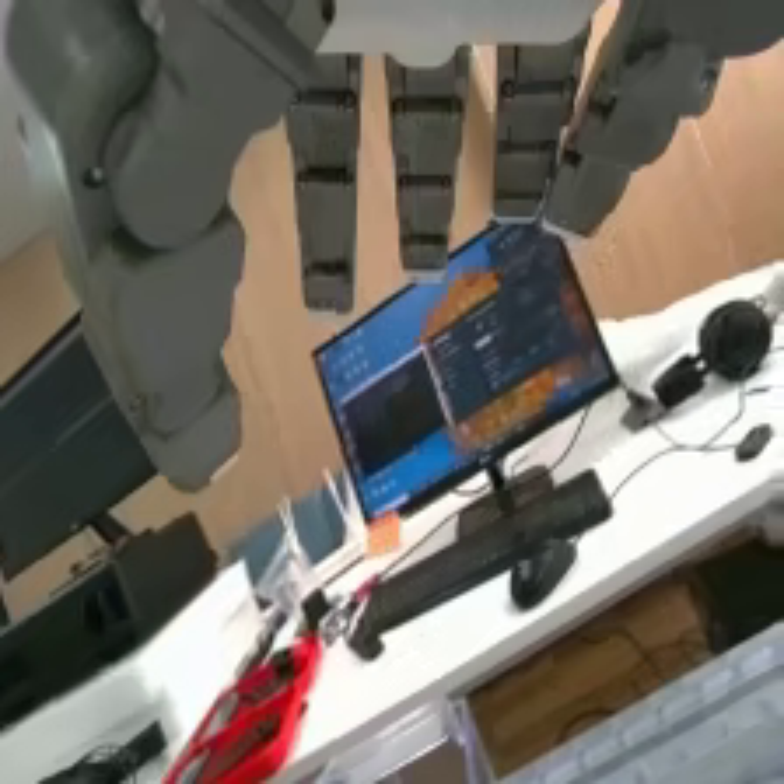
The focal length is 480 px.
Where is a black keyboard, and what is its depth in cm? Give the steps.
Position in the image: (568, 509)
Opposite edges: (350, 636), (600, 488)
Size in pixels = sqrt((600 - 350)^2 + (636 - 488)^2) = 291 px
Actual size: about 42.4 cm
Depth = focal length * actual size / size in pixels = 480 * 42.4 / 291 = 69.9 cm
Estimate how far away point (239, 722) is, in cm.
70.0
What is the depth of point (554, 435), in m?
1.15
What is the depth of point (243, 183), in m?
2.74
